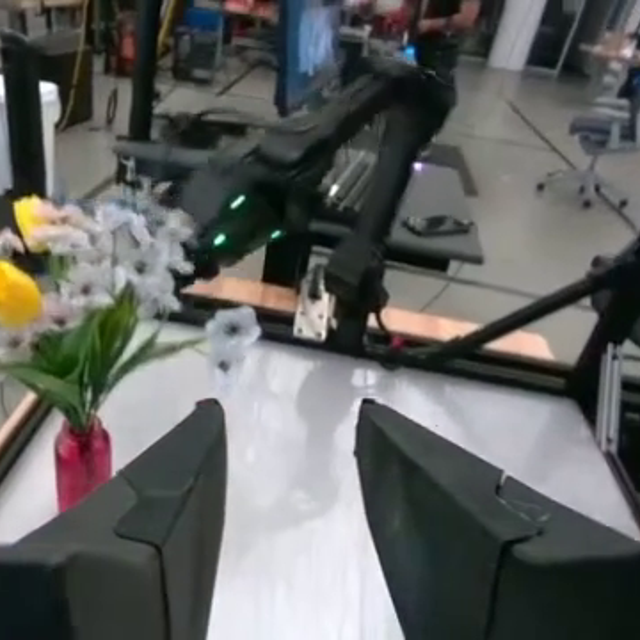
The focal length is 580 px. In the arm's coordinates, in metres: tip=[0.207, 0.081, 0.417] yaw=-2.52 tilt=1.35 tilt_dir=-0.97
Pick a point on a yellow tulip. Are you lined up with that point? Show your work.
Yellow tulip: at (9, 290)
Where the gripper would land if lowered vertically: below the image
Gap right in the image ≈ -0.148 m
Gap up in the image ≈ 0.236 m
Image right, in the arm's axes = (cos(yaw), sin(yaw)) = (cos(-2.52), sin(-2.52)) = (-0.813, -0.582)
Image up, in the arm's axes = (-sin(yaw), cos(yaw)) = (0.582, -0.813)
Move = gap right × image right + gap up × image up = -0.148 × (-0.813, -0.582) + 0.236 × (0.582, -0.813) = (0.258, -0.106) m
Goal = tip + move = (0.207, 0.081) + (0.258, -0.106) = (0.465, -0.025) m
Distance to move = √(0.258² + (-0.106)²) = 0.279 m
Lined up (within 0.02 m)? 0.279 ≥ 0.02, so no
